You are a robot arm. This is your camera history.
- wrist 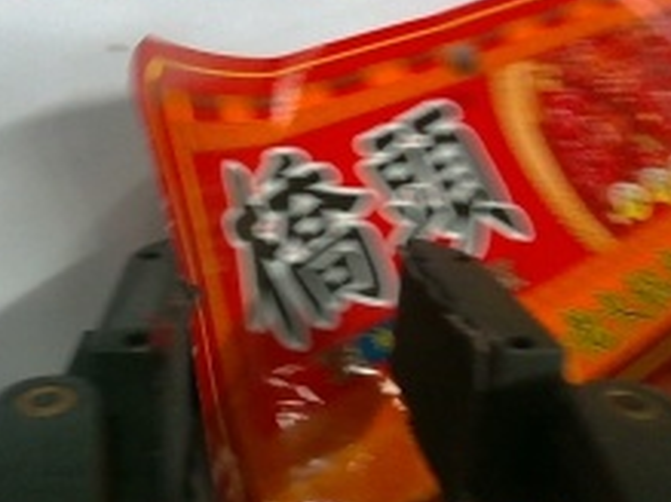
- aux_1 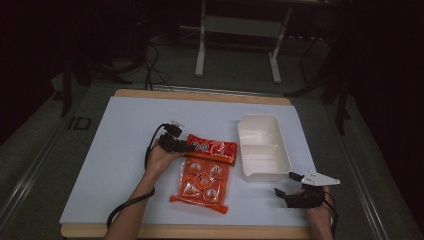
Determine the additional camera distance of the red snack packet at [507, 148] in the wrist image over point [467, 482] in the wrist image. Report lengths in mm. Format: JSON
{"result_mm": 65}
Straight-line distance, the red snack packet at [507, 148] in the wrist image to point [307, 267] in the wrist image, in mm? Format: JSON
{"result_mm": 54}
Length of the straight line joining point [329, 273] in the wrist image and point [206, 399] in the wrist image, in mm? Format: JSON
{"result_mm": 31}
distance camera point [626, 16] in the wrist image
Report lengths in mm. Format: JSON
{"result_mm": 168}
